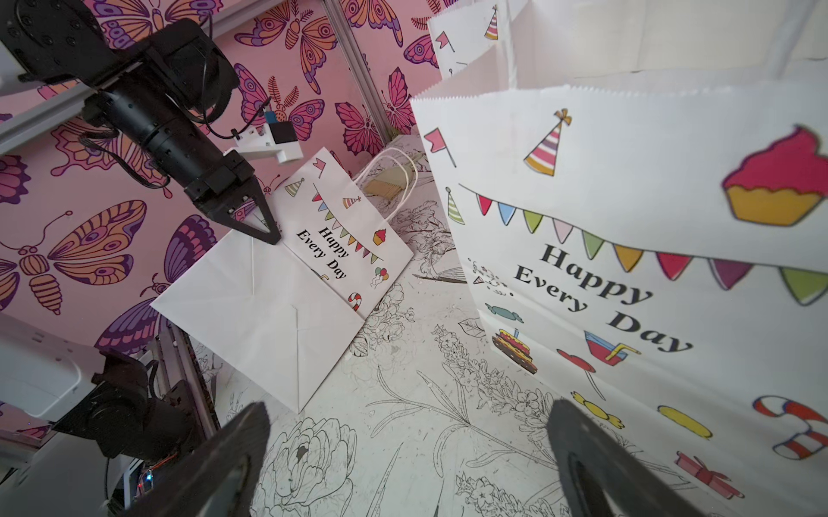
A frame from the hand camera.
Operator: How far do I shift left or right to line up with the held bag at x=277, y=304, in millimeters? No need to be exact.
Robot: left 171
Operator: Please tell me the depth of the held bag at x=277, y=304 as seen from the camera. Answer in millimeters. No need to be exact. Number only.
Robot: 378
